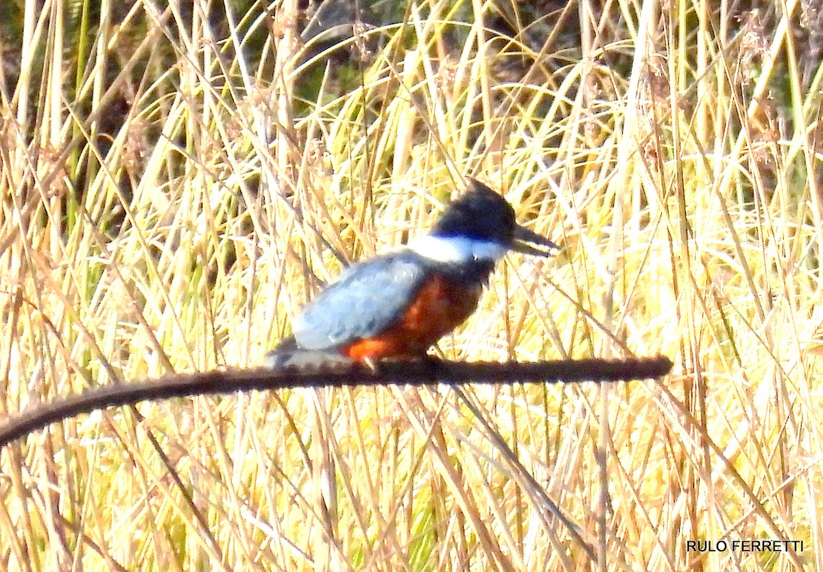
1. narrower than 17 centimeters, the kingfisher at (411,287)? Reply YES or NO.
YES
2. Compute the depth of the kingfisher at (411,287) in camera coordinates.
164 centimeters
